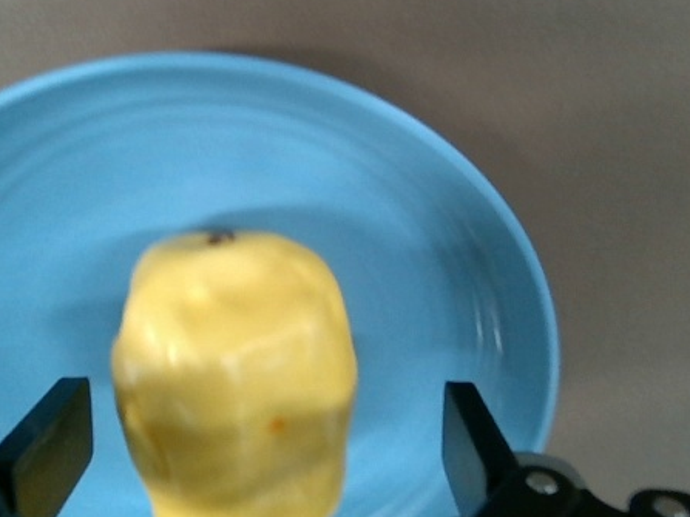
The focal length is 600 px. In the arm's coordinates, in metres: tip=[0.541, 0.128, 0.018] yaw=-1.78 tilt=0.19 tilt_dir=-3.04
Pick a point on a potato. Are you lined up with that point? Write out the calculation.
Potato: pixel (233, 385)
Going straight down, the gripper lands at: (273, 394)
Gap right in the picture: about -0.008 m
Gap up in the picture: about 0.024 m
Picture right, in the arm's axes = (cos(yaw), sin(yaw)) = (cos(-1.78), sin(-1.78)) = (-0.208, -0.978)
Picture up, in the arm's axes = (-sin(yaw), cos(yaw)) = (0.978, -0.208)
Move = gap right * picture right + gap up * picture up = -0.008 * (-0.208, -0.978) + 0.024 * (0.978, -0.208) = (0.025, 0.003) m
Target = tip + move = (0.541, 0.128) + (0.025, 0.003) = (0.566, 0.131) m
Length of the move = sqrt(0.025^2 + 0.003^2) = 0.025 m
Lined up (within 0.02 m)? 0.025 >= 0.02, so no
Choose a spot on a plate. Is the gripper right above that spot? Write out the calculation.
Plate: pixel (0, 223)
Going straight down, the gripper lands at: (273, 394)
Gap right in the picture: about -0.073 m
Gap up in the picture: about 0.047 m
Picture right, in the arm's axes = (cos(yaw), sin(yaw)) = (cos(-1.78), sin(-1.78)) = (-0.208, -0.978)
Picture up, in the arm's axes = (-sin(yaw), cos(yaw)) = (0.978, -0.208)
Move = gap right * picture right + gap up * picture up = -0.073 * (-0.208, -0.978) + 0.047 * (0.978, -0.208) = (0.061, 0.062) m
Target = tip + move = (0.541, 0.128) + (0.061, 0.062) = (0.602, 0.190) m
Length of the move = sqrt(0.061^2 + 0.062^2) = 0.087 m
Lined up (within 0.02 m)? 0.087 >= 0.02, so no
